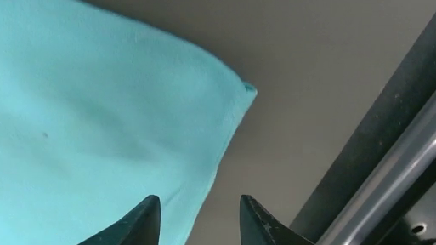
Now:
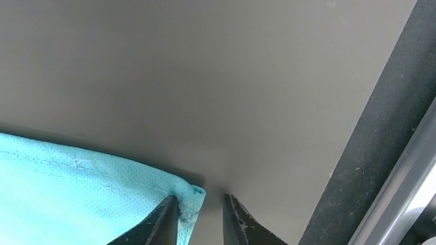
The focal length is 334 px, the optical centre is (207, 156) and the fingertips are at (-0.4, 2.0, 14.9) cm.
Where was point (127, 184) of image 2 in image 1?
[179, 74]
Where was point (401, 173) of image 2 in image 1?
out of view
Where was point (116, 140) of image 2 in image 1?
[180, 19]
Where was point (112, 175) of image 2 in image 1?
[165, 62]
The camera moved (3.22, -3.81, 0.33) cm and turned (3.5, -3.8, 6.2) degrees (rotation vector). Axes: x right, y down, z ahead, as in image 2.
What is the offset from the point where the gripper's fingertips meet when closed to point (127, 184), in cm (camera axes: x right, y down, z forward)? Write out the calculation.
Match in image 1: (179, 74)
Lens distortion: small
Corrected for the turn = (179, 74) rotated by (-3.5, 3.8, -6.2) degrees = (194, 98)
Disparity in y = 98 - 184 = -86 px
Pixels from centre = 98 - 156 = -58 px
Depth = (focal length * move down - pixels from centre * move ahead) / disparity = (334 * (-3.81) - (-58) * 0.33) / (-86) = (-1272.54 - (-19.14)) / (-86) = -1253.4 / (-86) = 14.6 cm
Right of the camera = (x - centre x) * depth / focal length = (127 - 207) * 14.6 / 334 = -3.5 cm
Down from the camera = (y - centre y) * depth / focal length = (184 - 156) * 14.6 / 334 = 1.2 cm
Offset = (right, down, depth) - fingertips = (-3.5, 1.2, 14.6) - (-0.4, 2.0, 14.9) = (-3.1, -0.8, -0.3) cm
If I closed now, would that point be between the fingertips? maybe
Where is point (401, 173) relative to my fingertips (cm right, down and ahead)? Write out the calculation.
Match in image 1: out of view, so can't triangulate
Depth ≈ 15.9 cm
Right of the camera ≈ 9.4 cm
Down from the camera ≈ 0.8 cm
Offset = (right, down, depth) - fingertips = (9.4, 0.8, 15.9) - (-0.4, 2.0, 14.9) = (9.8, -1.2, 1.0) cm
If I closed now, would that point be between the fingertips? no
